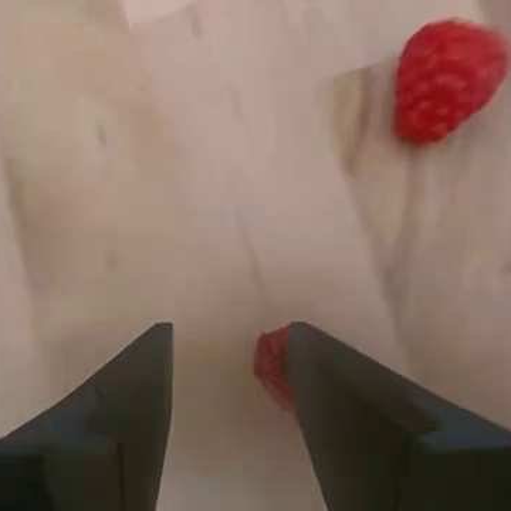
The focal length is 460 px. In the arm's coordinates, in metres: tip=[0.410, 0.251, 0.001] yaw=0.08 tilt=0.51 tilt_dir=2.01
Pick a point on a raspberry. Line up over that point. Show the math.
Raspberry: at (447, 78)
Spot straight below the gripper: (242, 334)
Offset right in the image: about 0.048 m
Offset up in the image: about 0.056 m
Image right, in the arm's axes = (cos(yaw), sin(yaw)) = (cos(0.08), sin(0.08)) = (0.997, 0.080)
Image up, in the arm's axes = (-sin(yaw), cos(yaw)) = (-0.080, 0.997)
Move = offset right * image right + offset up * image up = 0.048 * (0.997, 0.080) + 0.056 * (-0.080, 0.997) = (0.043, 0.060) m
New position = tip + move = (0.410, 0.251) + (0.043, 0.060) = (0.453, 0.311) m
Length of the move = sqrt(0.043^2 + 0.060^2) = 0.074 m
Lined up before the move (within 0.02 m)? 0.074 >= 0.02, so no
